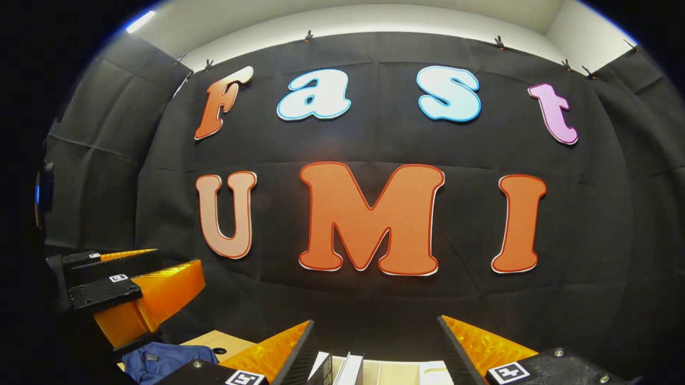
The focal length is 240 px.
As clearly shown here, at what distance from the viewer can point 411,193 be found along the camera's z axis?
20.81 inches

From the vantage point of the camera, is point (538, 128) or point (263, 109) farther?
point (263, 109)

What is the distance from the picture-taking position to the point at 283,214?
61.7 centimetres

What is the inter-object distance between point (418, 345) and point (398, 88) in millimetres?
861

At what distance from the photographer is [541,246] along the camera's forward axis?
0.434 meters

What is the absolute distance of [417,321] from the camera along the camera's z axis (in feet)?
1.680

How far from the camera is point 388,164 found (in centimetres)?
56.0

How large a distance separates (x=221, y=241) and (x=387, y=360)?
27.03 inches

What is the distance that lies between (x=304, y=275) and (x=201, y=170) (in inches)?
21.74

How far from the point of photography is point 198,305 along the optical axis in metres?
0.677

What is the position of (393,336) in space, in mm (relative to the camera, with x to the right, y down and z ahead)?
(136, 461, 529)

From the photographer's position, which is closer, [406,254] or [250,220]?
[406,254]

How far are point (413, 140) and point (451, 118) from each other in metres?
0.138

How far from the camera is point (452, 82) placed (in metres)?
0.575

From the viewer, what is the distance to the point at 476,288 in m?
0.471

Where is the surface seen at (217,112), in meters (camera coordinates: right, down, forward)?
(-0.482, -0.361, 0.749)
